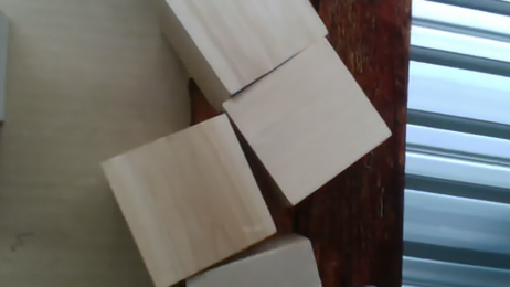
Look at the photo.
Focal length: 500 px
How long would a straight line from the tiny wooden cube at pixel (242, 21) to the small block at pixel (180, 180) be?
Approximately 79 millimeters.
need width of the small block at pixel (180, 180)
Approximately 57 millimeters.
